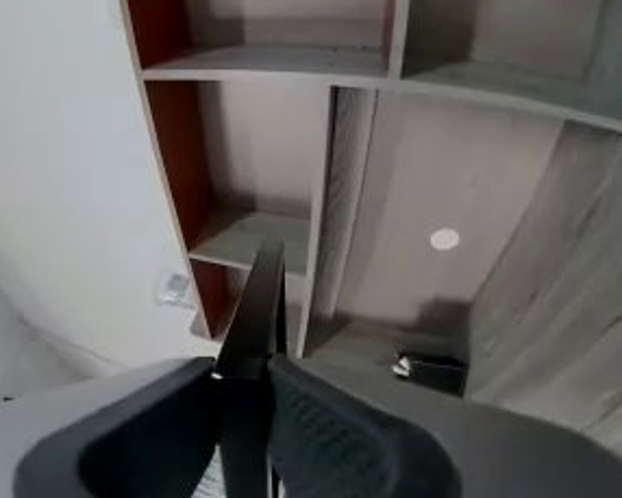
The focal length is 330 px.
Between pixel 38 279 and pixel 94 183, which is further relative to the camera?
pixel 38 279

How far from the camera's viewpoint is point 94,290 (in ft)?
3.207

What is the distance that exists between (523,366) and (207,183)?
1.889ft

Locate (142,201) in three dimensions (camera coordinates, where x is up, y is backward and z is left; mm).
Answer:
(94, -615, 348)

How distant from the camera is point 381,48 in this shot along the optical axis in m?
0.354

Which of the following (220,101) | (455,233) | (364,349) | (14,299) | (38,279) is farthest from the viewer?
(14,299)

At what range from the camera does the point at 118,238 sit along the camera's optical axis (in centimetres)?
72.7

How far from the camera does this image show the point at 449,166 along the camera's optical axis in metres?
0.476

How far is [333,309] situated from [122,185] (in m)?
0.547

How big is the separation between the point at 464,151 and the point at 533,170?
11.6 cm

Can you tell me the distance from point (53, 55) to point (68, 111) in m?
0.115

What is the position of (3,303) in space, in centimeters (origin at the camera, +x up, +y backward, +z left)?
(-40.3, -144.2, 180.0)

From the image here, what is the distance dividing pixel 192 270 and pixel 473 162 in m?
0.482

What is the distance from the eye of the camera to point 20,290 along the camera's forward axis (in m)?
1.253

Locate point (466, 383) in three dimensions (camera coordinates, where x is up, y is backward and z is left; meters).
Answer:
(-0.265, -0.630, -0.308)

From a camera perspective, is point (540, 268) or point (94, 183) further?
point (94, 183)

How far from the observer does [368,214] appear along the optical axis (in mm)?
562

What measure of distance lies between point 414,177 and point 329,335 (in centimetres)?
43.6

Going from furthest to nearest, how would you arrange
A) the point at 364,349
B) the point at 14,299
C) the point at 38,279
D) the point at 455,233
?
the point at 14,299 → the point at 38,279 → the point at 364,349 → the point at 455,233

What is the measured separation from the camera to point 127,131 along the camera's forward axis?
1.625ft

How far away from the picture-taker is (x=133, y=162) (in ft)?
1.784

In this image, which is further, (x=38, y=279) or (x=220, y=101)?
(x=38, y=279)

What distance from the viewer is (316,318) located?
800 millimetres
